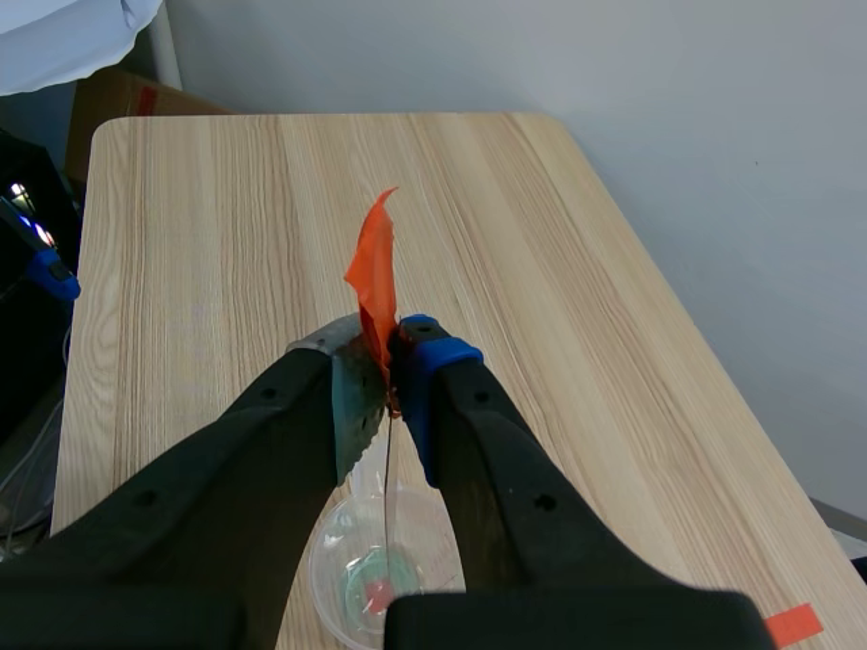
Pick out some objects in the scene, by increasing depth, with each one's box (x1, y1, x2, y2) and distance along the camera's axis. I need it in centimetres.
- clear plastic cup: [309, 488, 465, 650], 37.0 cm
- cardboard box: [65, 68, 232, 183], 85.6 cm

